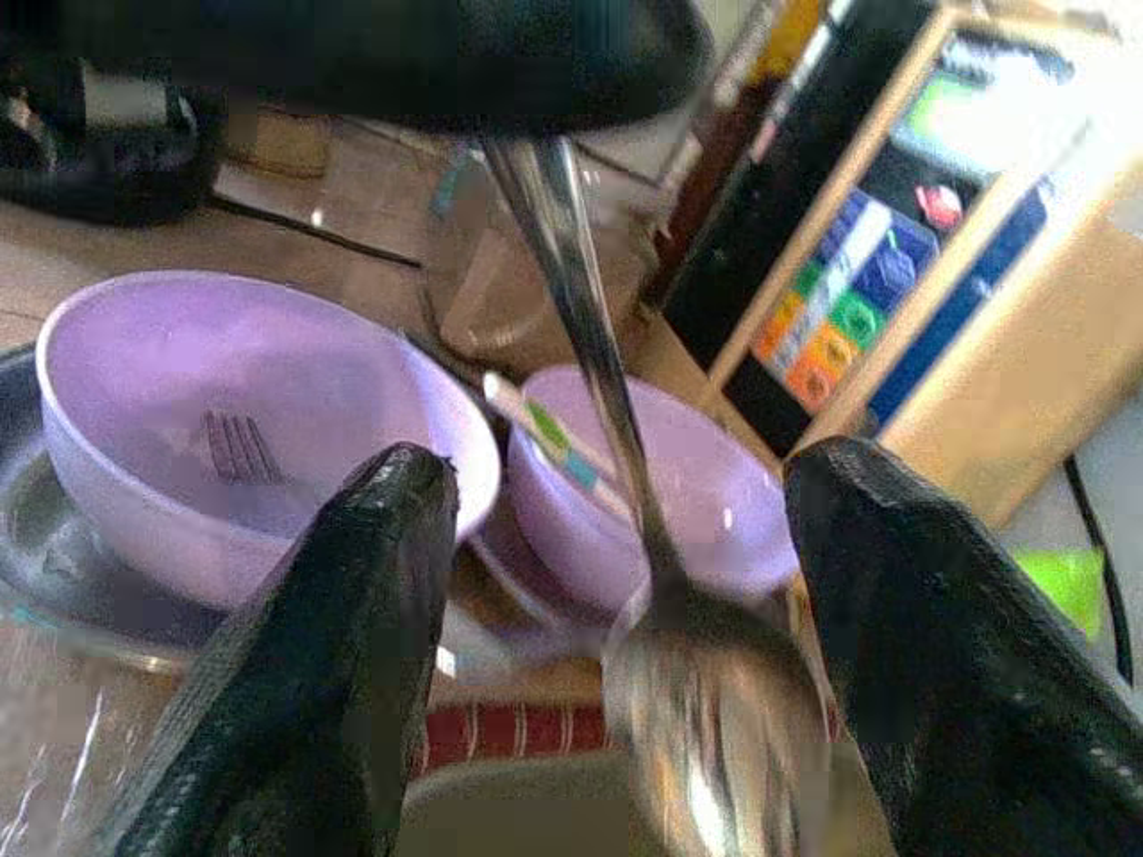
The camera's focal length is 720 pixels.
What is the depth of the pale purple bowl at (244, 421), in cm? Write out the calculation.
Actual span ≈ 13.6 cm
Edge pixels: (59, 477), (434, 365)
Apparent span = √((434 − 59)² + (477 − 365)²) = 391 px
Distance from the camera = focal length × actual span ÷ apparent span = 720 × 13.6 ÷ 391 = 25.0 cm
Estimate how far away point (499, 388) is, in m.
0.279
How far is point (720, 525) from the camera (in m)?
0.346
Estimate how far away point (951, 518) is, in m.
0.073
